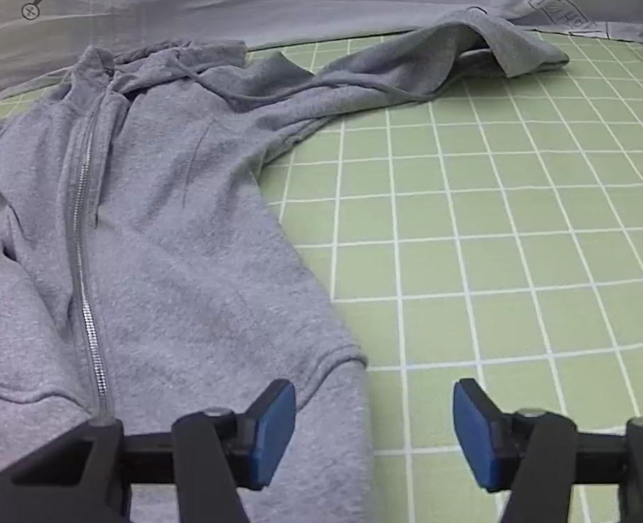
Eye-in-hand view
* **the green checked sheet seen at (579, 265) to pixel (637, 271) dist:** 3.8 centimeters
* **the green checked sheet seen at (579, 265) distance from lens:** 29.0 centimeters
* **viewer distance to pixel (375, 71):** 46.5 centimeters
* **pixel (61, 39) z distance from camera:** 61.5 centimeters
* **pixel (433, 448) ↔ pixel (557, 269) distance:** 13.6 centimeters
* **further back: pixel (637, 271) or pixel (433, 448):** pixel (637, 271)
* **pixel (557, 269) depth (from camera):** 28.9 centimeters
